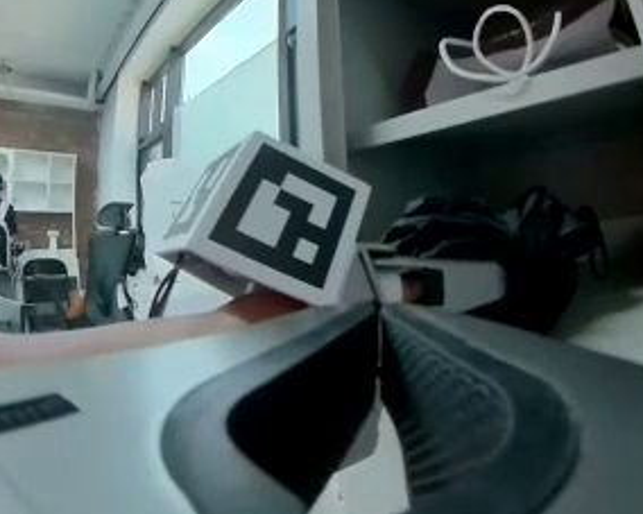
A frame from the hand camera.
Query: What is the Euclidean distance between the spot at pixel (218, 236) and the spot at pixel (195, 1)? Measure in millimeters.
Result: The spot at pixel (218, 236) and the spot at pixel (195, 1) are 2594 mm apart.
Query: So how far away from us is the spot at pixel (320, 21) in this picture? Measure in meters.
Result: The range from the camera to the spot at pixel (320, 21) is 0.262 m.
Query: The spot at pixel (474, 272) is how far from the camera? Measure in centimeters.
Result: The spot at pixel (474, 272) has a depth from the camera of 19.1 cm.
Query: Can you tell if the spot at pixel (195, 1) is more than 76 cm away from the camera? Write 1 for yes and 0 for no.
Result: 1
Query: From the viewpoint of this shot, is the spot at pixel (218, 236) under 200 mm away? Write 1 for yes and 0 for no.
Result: 1
